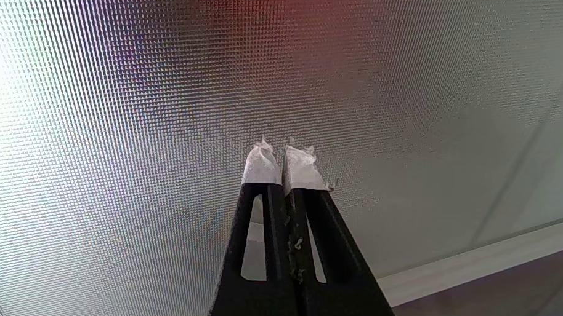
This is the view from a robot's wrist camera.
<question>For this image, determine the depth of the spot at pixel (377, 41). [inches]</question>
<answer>12 in.</answer>
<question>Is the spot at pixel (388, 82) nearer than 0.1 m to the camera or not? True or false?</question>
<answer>False.</answer>
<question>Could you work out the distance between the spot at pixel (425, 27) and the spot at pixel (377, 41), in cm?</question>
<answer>4 cm.</answer>
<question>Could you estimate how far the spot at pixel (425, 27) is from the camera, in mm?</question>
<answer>315 mm.</answer>
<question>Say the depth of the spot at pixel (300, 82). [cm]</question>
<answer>32 cm.</answer>
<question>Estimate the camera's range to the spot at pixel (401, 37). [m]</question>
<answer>0.32 m.</answer>
